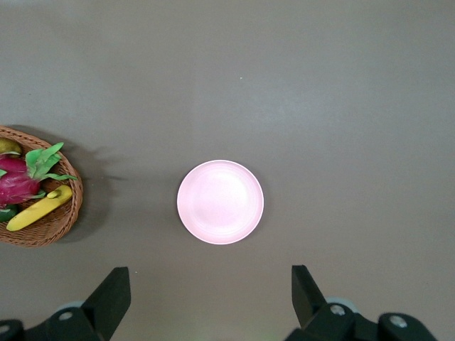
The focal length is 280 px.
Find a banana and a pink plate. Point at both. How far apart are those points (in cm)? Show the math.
Banana: pixel (39, 207), depth ≈ 59.6 cm
Pink plate: pixel (220, 203), depth ≈ 64.3 cm
Gap in the image plane ≈ 39.6 cm
Depth gap = 64.3 − 59.6 = 4.7 cm
Distance = √(gap in the image plane² + depth gap²) = √(39.6² + 4.7²) = 39.9 cm
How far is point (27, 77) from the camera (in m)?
0.62
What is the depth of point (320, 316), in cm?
10.2
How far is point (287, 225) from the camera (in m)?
0.66
